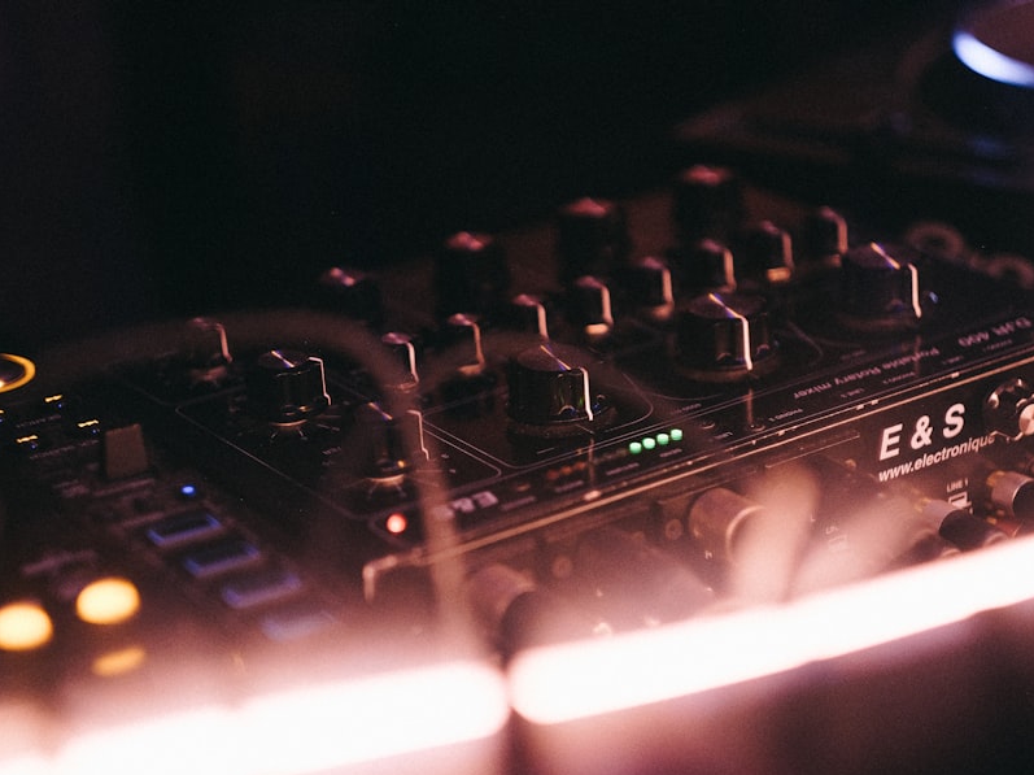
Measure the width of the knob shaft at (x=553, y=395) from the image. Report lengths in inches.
about 1.1 in

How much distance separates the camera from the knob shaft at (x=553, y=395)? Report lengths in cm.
about 52.1 cm

